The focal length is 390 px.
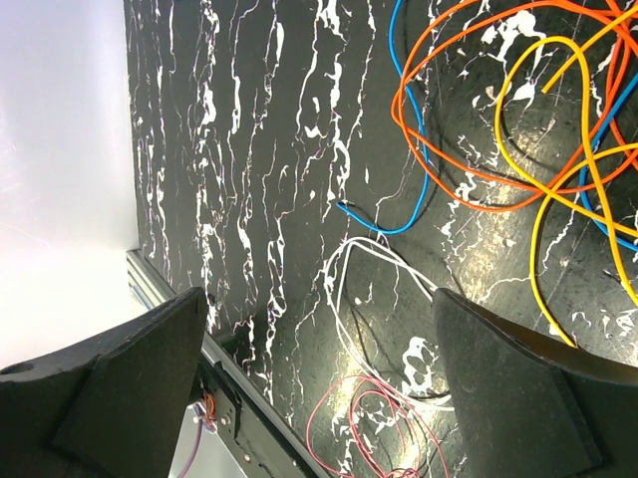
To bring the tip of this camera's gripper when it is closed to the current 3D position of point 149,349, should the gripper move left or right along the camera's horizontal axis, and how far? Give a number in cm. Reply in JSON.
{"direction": "left", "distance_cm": 4.2}

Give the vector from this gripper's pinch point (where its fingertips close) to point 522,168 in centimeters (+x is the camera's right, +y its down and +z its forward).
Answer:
(10.0, -5.6, 4.1)

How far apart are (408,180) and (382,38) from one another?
0.087 metres

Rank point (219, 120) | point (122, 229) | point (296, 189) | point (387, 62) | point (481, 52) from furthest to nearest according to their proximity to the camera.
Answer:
point (122, 229)
point (219, 120)
point (296, 189)
point (387, 62)
point (481, 52)

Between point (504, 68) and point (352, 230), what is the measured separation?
0.141m

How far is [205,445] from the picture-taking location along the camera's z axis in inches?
24.14

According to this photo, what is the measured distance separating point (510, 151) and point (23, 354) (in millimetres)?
839

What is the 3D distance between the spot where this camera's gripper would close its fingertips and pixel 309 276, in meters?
0.186

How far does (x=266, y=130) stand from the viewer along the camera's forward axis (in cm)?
33.7

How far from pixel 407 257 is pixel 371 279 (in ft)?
0.125

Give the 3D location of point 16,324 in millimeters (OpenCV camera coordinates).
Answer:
(-524, 138, 660)

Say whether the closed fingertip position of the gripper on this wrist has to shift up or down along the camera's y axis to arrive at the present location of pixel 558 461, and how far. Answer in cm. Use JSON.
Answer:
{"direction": "down", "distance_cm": 2.1}

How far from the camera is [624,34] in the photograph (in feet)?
0.480

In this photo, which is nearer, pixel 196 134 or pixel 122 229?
pixel 196 134

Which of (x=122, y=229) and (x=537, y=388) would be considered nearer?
(x=537, y=388)

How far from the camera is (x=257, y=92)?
335mm

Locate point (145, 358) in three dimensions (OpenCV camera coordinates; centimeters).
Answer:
(-4.4, 2.9, 9.6)

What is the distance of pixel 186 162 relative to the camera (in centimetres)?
46.6

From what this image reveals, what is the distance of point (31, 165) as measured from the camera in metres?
0.571

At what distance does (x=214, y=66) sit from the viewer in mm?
376

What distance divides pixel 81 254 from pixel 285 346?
491mm

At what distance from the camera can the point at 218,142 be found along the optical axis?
400 mm

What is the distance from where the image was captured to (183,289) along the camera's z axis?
1.834ft

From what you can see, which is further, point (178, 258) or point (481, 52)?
point (178, 258)

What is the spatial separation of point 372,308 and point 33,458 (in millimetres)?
240

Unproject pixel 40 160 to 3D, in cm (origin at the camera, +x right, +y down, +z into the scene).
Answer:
(-42.2, -12.3, 57.6)

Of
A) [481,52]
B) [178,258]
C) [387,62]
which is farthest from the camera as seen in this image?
[178,258]
